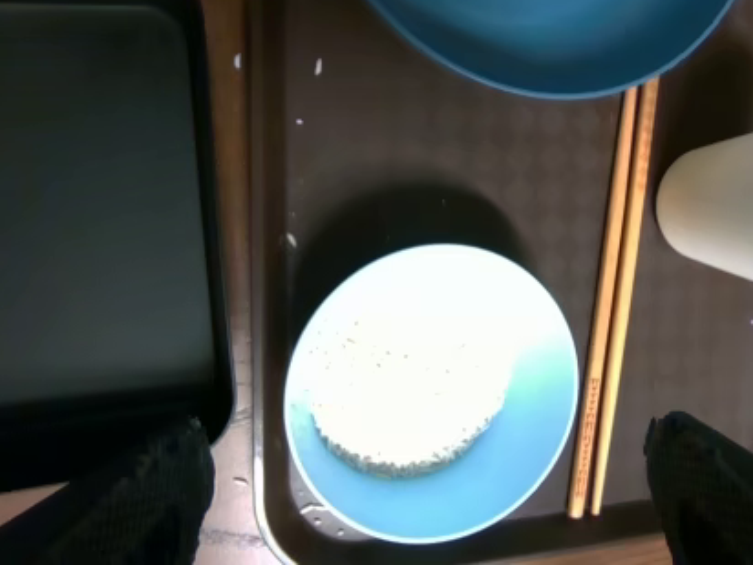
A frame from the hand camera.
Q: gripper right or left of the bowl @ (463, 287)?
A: Left
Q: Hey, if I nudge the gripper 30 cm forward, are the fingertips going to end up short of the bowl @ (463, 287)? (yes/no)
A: No
